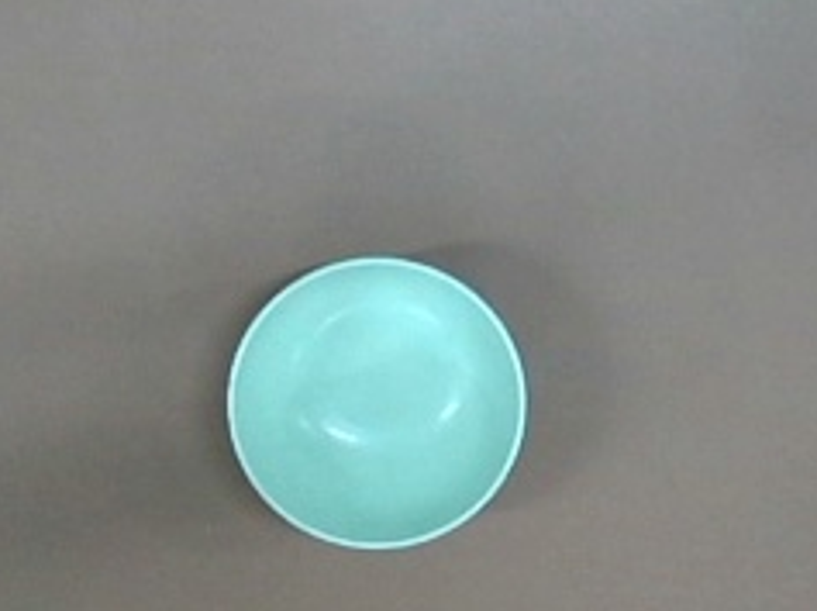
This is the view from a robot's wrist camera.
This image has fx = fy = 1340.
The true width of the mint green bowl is 5.4 in.
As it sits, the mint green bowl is 1.0 in tall.
